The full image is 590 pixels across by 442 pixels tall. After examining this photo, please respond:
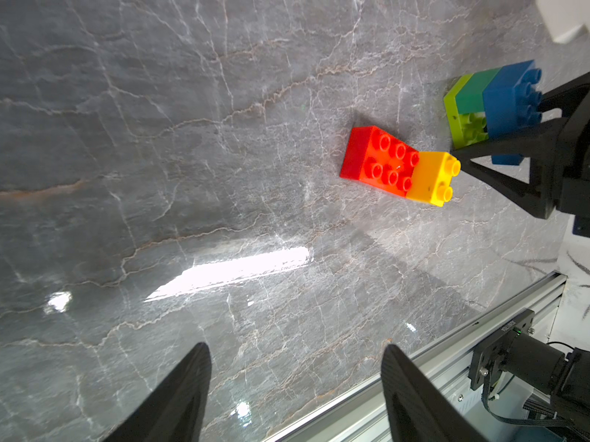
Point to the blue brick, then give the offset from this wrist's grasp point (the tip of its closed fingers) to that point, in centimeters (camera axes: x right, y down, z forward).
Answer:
[511,96], offset (15.7, -13.4, 8.4)

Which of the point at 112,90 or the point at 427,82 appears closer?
the point at 112,90

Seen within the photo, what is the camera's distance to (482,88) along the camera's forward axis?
0.191m

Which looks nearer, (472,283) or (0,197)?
(0,197)

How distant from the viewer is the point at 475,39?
207mm

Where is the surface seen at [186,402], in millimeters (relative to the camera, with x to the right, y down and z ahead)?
(-33, 52, 75)

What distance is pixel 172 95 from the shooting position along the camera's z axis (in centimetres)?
10.6

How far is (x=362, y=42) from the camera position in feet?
0.493

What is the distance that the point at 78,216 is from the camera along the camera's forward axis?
9.9cm

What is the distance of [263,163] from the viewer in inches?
5.30

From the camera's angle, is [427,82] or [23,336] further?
[427,82]

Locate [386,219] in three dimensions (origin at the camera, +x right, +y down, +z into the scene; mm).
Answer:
(74, -1, 200)

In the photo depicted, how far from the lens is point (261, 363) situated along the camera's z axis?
0.543 feet

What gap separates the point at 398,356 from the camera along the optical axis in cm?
8.5

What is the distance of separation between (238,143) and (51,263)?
0.091 m

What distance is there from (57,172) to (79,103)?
26 millimetres

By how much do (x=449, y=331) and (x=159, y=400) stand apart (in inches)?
13.56

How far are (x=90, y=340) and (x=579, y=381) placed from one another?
513 millimetres
